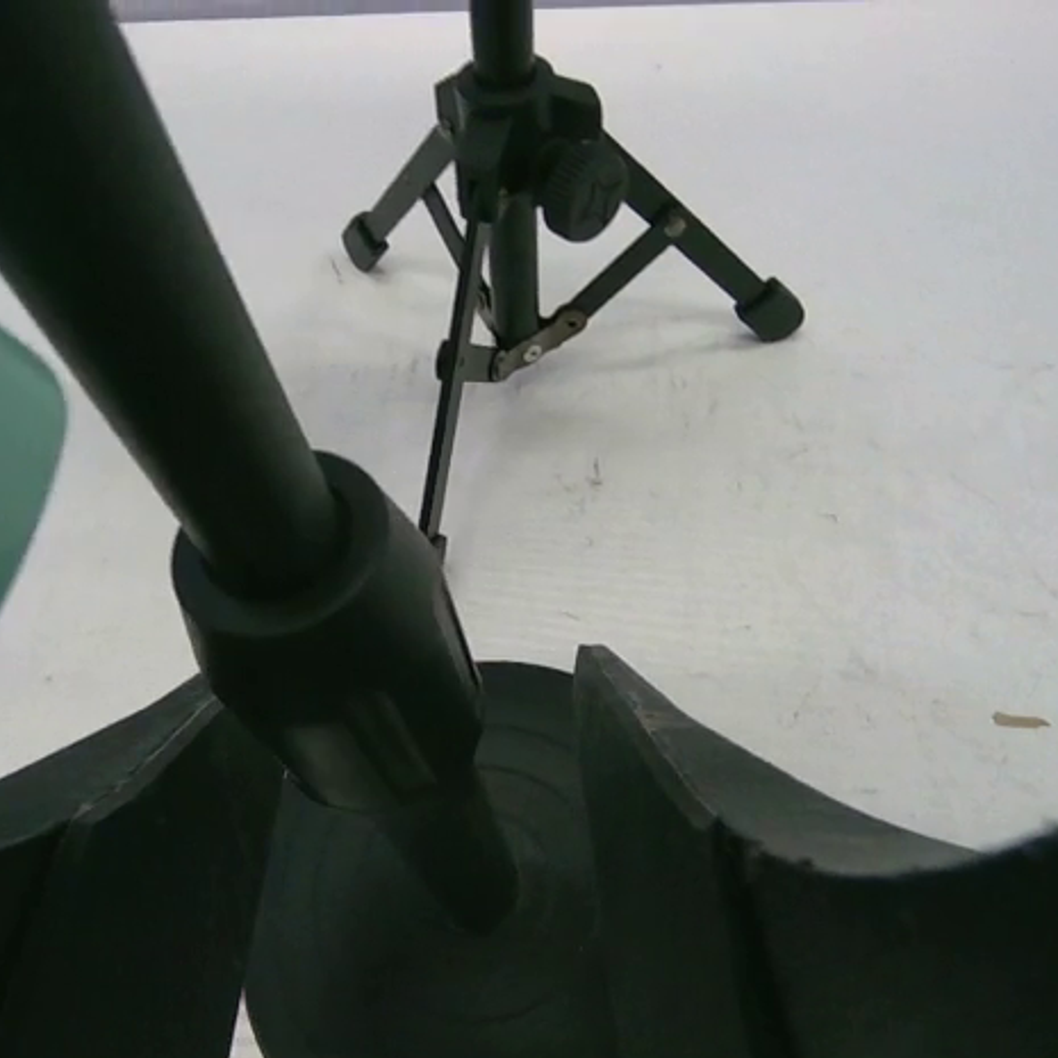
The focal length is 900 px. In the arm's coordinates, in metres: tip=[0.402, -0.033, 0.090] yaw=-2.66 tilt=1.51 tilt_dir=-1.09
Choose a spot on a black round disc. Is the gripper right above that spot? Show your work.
Black round disc: pixel (369, 995)
Spot straight below the gripper: (463, 820)
Error right in the image ≈ -0.019 m
Error up in the image ≈ -0.040 m
Image right, in the arm's axes = (cos(yaw), sin(yaw)) = (cos(-2.66), sin(-2.66)) = (-0.886, -0.463)
Image up, in the arm's axes = (-sin(yaw), cos(yaw)) = (0.463, -0.886)
Move = error right × image right + error up × image up = -0.019 × (-0.886, -0.463) + (-0.040) × (0.463, -0.886) = (-0.002, 0.044) m
Target = tip + move = (0.402, -0.033) + (-0.002, 0.044) = (0.400, 0.011) m
Length of the move = √((-0.002)² + 0.044²) = 0.044 m
Lined up (within 0.02 m)? 0.044 ≥ 0.02, so no
